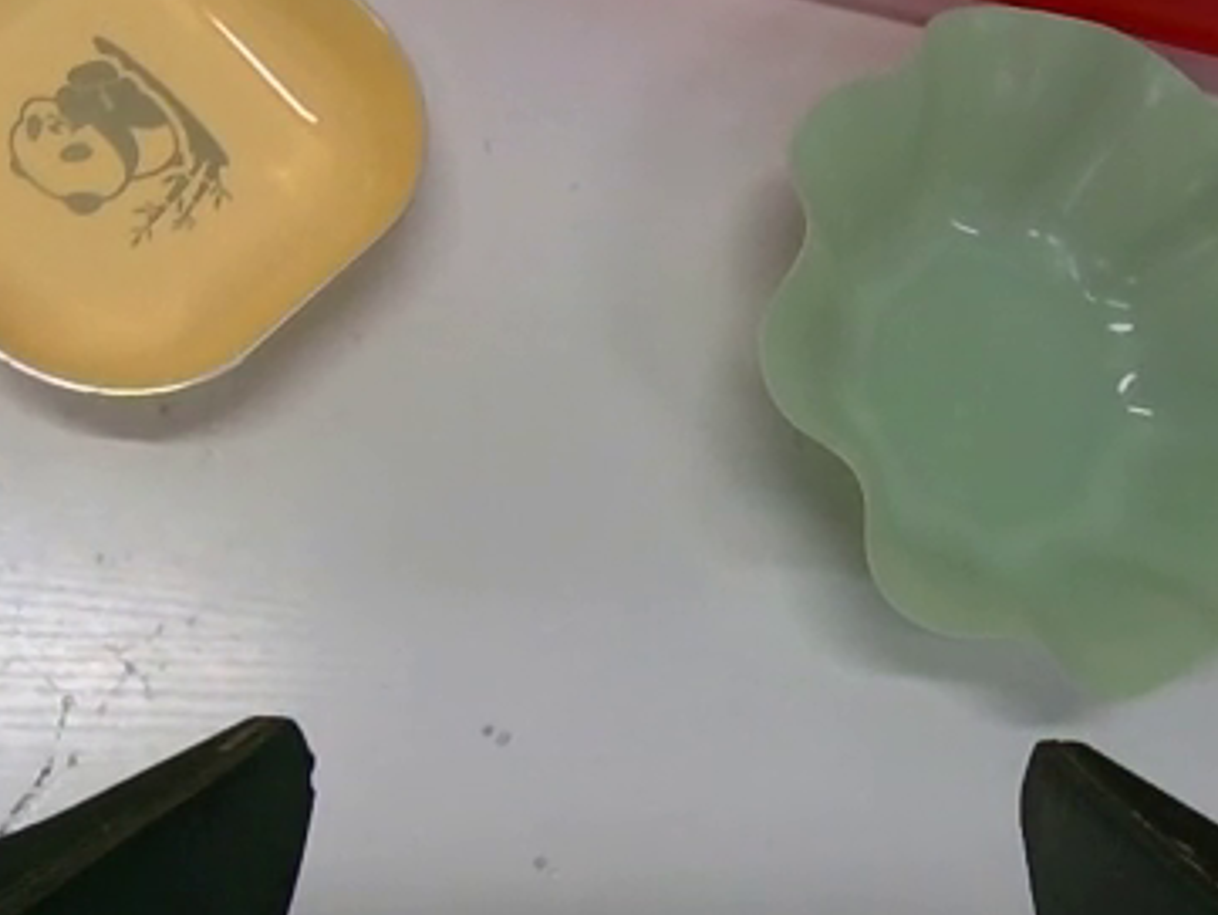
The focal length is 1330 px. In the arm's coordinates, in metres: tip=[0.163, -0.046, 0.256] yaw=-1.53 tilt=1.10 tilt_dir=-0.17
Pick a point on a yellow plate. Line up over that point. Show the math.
Yellow plate: at (79, 86)
Where the gripper would land: (358, 803)
Offset right in the picture ≈ -0.090 m
Offset up in the picture ≈ 0.198 m
Picture right, in the arm's axes = (cos(yaw), sin(yaw)) = (cos(-1.53), sin(-1.53)) = (0.041, -0.999)
Picture up, in the arm's axes = (-sin(yaw), cos(yaw)) = (0.999, 0.041)
Move = offset right * picture right + offset up * picture up = -0.090 * (0.041, -0.999) + 0.198 * (0.999, 0.041) = (0.194, 0.098) m
New position = tip + move = (0.163, -0.046) + (0.194, 0.098) = (0.357, 0.052) m
Length of the move = sqrt(0.194^2 + 0.098^2) = 0.217 m
Lined up before the move (within 0.02 m)? 0.217 >= 0.02, so no
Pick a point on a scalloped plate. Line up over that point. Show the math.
Scalloped plate: at (1044, 308)
Where the gripper would land: (358, 803)
Offset right in the picture ≈ 0.237 m
Offset up in the picture ≈ 0.186 m
Picture right, in the arm's axes = (cos(yaw), sin(yaw)) = (cos(-1.53), sin(-1.53)) = (0.041, -0.999)
Picture up, in the arm's axes = (-sin(yaw), cos(yaw)) = (0.999, 0.041)
Move = offset right * picture right + offset up * picture up = 0.237 * (0.041, -0.999) + 0.186 * (0.999, 0.041) = (0.196, -0.229) m
New position = tip + move = (0.163, -0.046) + (0.196, -0.229) = (0.359, -0.275) m
Length of the move = sqrt(0.196^2 + (-0.229)^2) = 0.301 m
Lined up before the move (within 0.02 m)? 0.301 >= 0.02, so no
